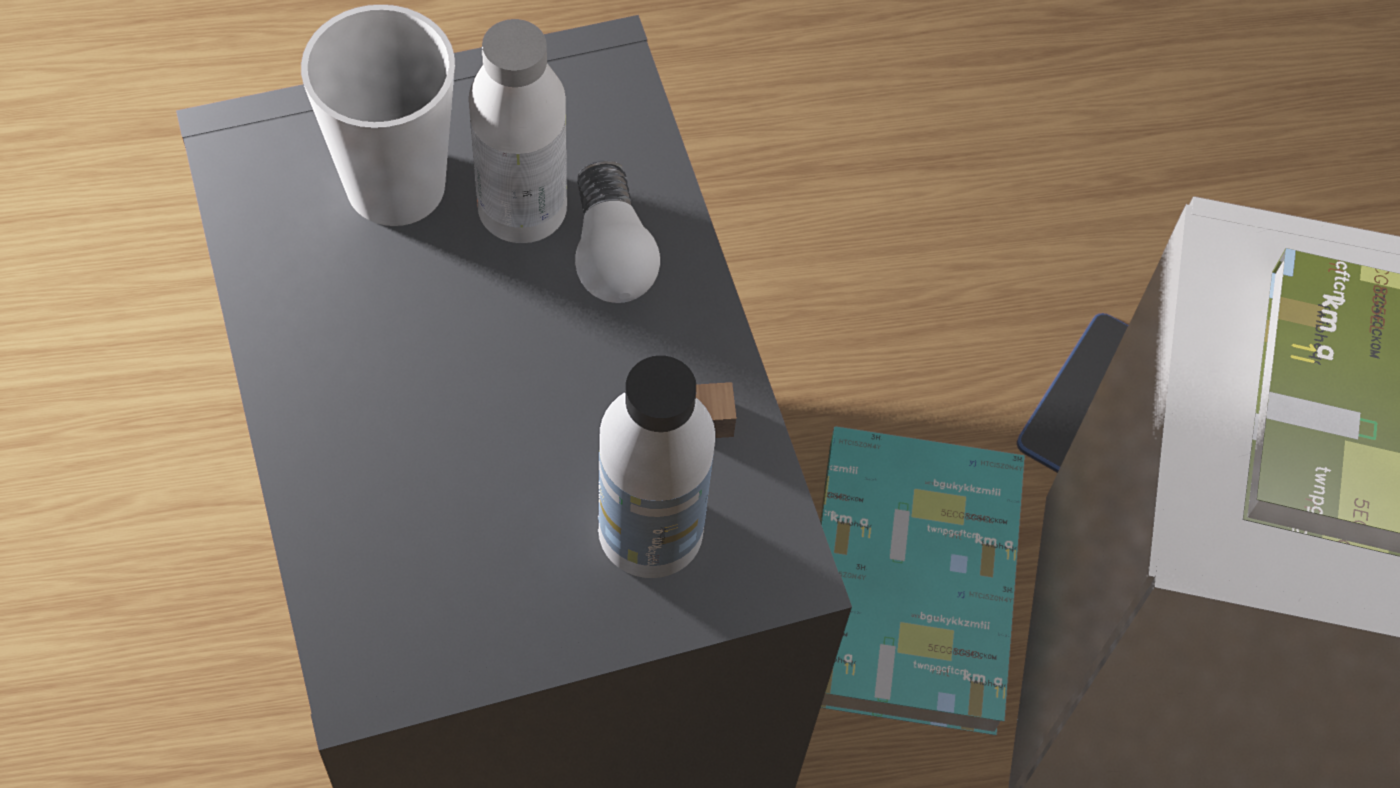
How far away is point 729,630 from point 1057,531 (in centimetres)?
50.2

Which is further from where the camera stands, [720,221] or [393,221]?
[720,221]

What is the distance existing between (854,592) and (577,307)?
45.7 centimetres

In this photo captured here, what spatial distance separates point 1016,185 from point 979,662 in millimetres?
426

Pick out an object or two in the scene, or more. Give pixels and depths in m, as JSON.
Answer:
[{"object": "cup", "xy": [384, 86], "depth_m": 1.023}]

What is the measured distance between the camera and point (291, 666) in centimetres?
139.1

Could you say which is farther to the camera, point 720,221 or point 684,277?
point 720,221

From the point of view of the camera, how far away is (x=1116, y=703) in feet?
3.838

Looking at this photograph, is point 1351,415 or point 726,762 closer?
point 1351,415

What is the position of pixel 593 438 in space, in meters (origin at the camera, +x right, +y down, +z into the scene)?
(-0.053, 0.022, 0.989)

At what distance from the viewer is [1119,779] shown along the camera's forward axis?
1.280m

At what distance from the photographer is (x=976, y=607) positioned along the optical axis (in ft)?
4.608

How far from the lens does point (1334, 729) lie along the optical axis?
113.9 centimetres

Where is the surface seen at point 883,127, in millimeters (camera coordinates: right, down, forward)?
(150, -218, 1634)

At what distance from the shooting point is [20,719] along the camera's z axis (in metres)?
1.363

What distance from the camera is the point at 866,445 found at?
1461 mm

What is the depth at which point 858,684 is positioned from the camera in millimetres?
1373

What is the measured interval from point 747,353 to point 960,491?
470 millimetres
